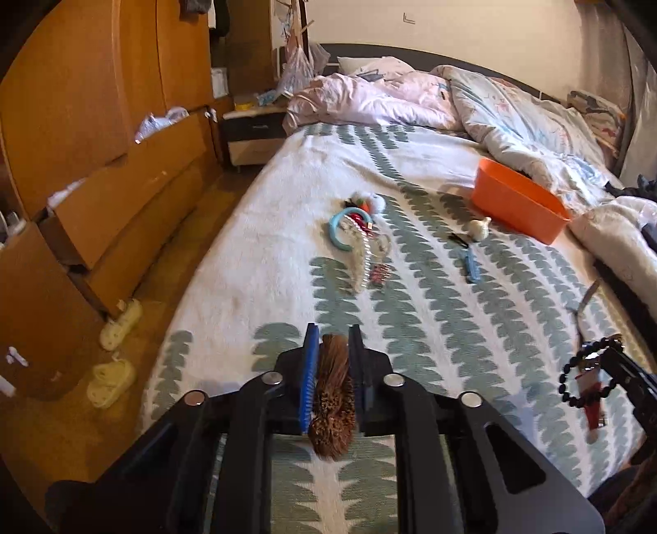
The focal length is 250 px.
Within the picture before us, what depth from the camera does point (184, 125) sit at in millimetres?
813

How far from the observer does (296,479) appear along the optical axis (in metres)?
0.131

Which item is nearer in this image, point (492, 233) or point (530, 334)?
point (530, 334)

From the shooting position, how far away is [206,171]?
135.7 centimetres

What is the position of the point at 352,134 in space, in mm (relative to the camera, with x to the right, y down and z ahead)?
(71, -431, 744)

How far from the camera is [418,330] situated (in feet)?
0.786

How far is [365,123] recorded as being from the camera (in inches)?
32.72

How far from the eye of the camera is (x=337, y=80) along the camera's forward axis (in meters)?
0.804

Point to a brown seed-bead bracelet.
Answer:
(331,394)

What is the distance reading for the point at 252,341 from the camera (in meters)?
0.226

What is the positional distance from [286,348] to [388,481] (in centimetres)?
14.6

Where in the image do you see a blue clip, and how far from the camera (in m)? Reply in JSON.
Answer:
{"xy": [470, 265], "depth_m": 0.295}

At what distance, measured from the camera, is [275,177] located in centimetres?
51.0

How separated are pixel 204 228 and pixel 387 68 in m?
1.252

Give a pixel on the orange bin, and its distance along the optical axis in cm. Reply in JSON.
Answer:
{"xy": [517, 205], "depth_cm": 32.3}

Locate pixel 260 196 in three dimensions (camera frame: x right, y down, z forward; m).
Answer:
(-0.133, -0.136, 0.456)

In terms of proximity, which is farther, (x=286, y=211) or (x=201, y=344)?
(x=286, y=211)

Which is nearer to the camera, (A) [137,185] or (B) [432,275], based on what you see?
(B) [432,275]

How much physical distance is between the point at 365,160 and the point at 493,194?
32.5cm

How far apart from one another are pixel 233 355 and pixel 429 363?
184 millimetres
